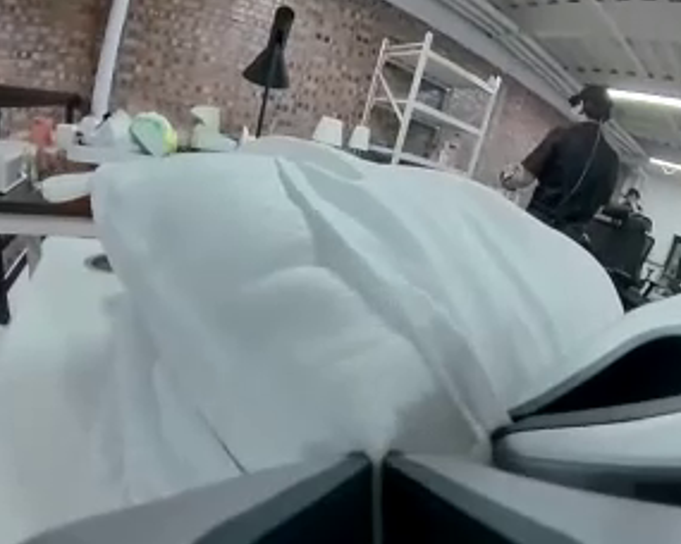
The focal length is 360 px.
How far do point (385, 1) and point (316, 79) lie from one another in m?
1.009

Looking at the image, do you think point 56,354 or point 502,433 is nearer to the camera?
point 502,433

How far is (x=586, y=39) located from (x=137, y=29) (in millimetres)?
4360

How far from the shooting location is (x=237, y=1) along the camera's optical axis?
2.341 m

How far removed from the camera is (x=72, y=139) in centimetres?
63.5

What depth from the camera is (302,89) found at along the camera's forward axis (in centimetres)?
285.3

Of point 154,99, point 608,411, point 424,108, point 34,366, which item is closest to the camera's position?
point 608,411

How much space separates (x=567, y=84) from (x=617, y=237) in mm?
2176

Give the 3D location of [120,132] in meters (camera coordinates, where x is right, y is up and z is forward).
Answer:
(-0.455, 0.288, 0.665)

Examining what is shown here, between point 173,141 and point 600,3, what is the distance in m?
3.846

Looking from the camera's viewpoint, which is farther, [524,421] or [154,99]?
[154,99]

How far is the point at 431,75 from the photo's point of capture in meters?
3.105

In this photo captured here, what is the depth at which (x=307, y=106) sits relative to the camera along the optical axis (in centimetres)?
292.9

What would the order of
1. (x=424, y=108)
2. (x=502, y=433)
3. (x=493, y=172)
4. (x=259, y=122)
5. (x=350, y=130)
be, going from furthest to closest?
(x=493, y=172) → (x=350, y=130) → (x=424, y=108) → (x=259, y=122) → (x=502, y=433)

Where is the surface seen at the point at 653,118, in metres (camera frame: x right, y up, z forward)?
(4.509, 2.281, 3.978)

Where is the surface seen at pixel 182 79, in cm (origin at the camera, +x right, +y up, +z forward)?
(-118.0, 142.6, 241.6)

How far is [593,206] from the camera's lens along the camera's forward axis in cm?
142.5

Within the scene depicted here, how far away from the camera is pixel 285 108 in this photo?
2857 mm

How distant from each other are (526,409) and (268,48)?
0.967m

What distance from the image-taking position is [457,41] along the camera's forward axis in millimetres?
3283

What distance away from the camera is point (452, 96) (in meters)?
3.532

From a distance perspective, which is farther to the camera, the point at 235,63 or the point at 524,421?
the point at 235,63

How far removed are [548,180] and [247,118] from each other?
2268 mm
